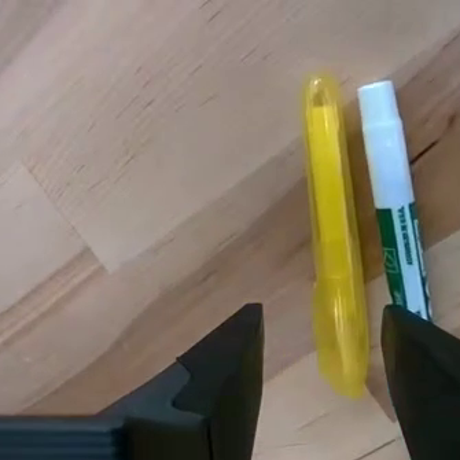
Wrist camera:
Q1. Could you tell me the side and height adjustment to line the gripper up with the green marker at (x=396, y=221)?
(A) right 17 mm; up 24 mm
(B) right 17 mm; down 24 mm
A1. (A)

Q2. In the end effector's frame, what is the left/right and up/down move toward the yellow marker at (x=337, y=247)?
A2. right 2 mm; up 16 mm

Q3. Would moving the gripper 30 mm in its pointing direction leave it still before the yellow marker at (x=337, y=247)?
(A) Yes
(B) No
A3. (B)

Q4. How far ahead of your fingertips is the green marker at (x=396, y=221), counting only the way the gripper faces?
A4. 12 mm

